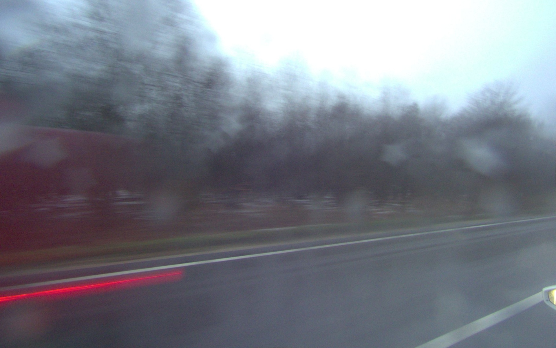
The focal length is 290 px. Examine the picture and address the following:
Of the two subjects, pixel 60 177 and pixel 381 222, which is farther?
pixel 381 222

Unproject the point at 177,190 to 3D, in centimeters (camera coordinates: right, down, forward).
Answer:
(-77, 10, 214)

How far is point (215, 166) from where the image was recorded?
2.25 m

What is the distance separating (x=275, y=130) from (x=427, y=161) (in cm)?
1116

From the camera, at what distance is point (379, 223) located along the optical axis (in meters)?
9.34

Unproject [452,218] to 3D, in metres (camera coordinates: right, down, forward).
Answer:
(6.71, 1.59, 11.10)

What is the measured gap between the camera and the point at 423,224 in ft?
31.7

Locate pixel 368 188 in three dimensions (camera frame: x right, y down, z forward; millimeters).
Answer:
(6016, 785, 19403)

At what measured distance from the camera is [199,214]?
2.19 m

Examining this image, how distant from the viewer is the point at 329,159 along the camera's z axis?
1784 cm

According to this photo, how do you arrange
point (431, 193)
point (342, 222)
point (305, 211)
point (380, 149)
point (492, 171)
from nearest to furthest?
point (342, 222) → point (305, 211) → point (431, 193) → point (380, 149) → point (492, 171)

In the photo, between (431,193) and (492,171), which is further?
(492,171)

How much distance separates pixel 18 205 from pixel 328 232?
7.22 metres

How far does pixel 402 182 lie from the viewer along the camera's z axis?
58.5 ft

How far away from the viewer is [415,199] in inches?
750

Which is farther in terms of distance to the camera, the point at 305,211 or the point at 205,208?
the point at 305,211

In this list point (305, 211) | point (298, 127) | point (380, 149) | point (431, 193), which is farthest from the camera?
point (380, 149)

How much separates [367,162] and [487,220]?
32.1 ft

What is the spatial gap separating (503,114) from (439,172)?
51.0 ft

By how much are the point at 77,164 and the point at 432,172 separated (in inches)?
808

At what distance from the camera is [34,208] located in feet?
5.46

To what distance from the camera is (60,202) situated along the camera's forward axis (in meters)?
1.75

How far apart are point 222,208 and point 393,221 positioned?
8.69 metres
